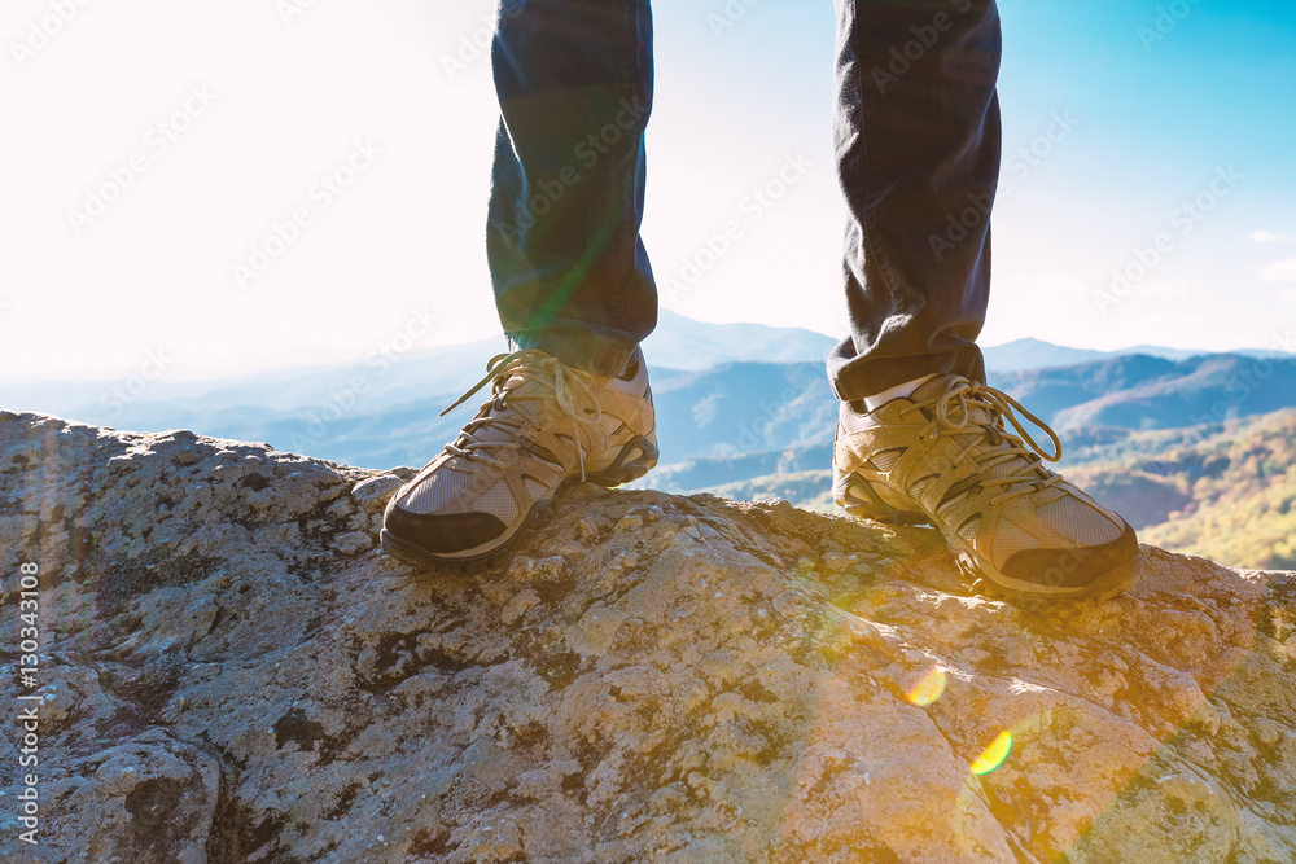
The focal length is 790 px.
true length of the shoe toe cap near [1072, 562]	90 millimetres
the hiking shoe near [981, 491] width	117 millimetres
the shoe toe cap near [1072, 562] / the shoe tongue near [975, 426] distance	127 millimetres
